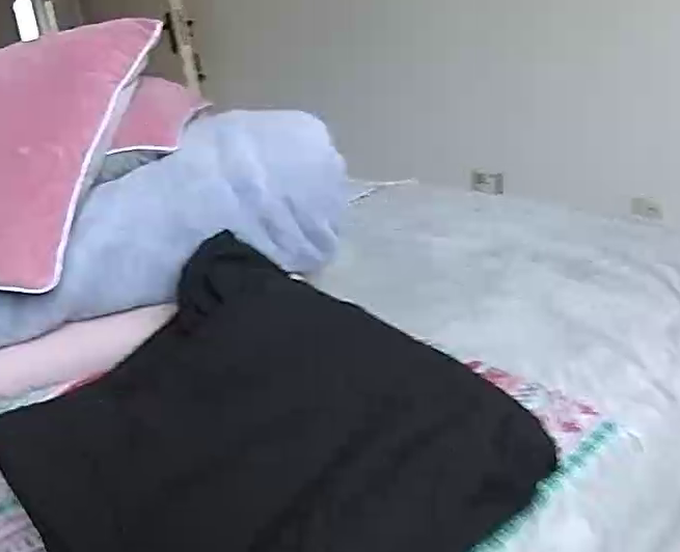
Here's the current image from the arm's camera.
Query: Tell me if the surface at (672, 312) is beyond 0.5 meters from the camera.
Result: yes
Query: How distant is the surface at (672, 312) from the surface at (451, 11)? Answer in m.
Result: roughly 1.245 meters
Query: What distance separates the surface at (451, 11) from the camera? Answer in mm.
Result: roughly 1625 millimeters
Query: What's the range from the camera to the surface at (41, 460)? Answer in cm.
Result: roughly 37.9 centimeters
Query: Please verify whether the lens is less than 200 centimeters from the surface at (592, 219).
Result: yes
